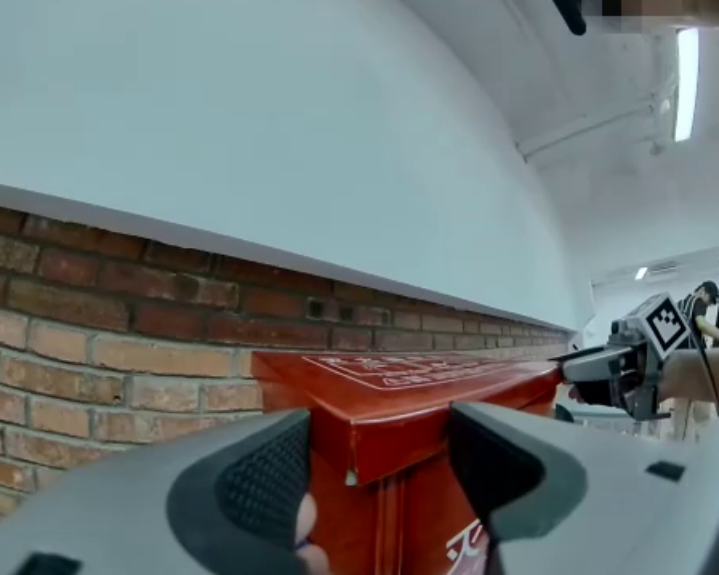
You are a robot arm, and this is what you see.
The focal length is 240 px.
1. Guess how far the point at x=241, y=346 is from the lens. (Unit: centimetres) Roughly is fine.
41
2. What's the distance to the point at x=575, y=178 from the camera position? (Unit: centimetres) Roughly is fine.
211
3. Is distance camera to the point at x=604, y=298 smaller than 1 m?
No.
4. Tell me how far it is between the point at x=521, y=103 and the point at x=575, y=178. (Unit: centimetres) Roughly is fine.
146
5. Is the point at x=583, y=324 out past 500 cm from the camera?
No.
